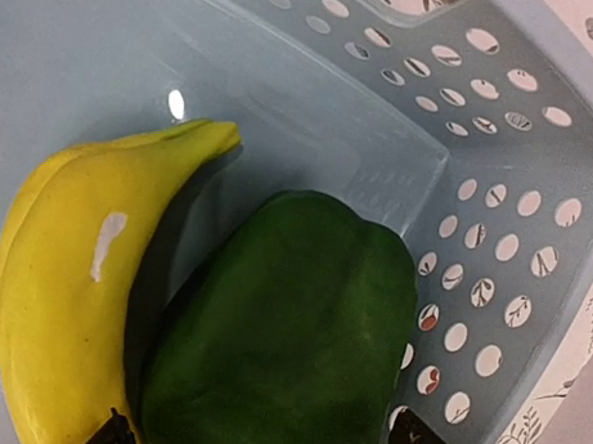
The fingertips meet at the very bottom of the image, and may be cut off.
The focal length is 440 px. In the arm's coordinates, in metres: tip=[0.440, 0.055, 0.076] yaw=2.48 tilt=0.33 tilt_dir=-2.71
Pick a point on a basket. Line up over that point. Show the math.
Basket: pixel (12, 34)
Going straight down, the gripper lands at: (259, 429)
Gap right in the image ≈ -0.075 m
Gap up in the image ≈ 0.110 m
Image right, in the arm's axes = (cos(yaw), sin(yaw)) = (cos(2.48), sin(2.48)) = (-0.789, 0.614)
Image up, in the arm's axes = (-sin(yaw), cos(yaw)) = (-0.614, -0.789)
Move = gap right × image right + gap up × image up = -0.075 × (-0.789, 0.614) + 0.110 × (-0.614, -0.789) = (-0.008, -0.133) m
New position = tip + move = (0.440, 0.055) + (-0.008, -0.133) = (0.432, -0.078) m
Distance to move = √((-0.008)² + (-0.133)²) = 0.133 m
Lined up before the move (within 0.02 m)? 0.133 ≥ 0.02, so no
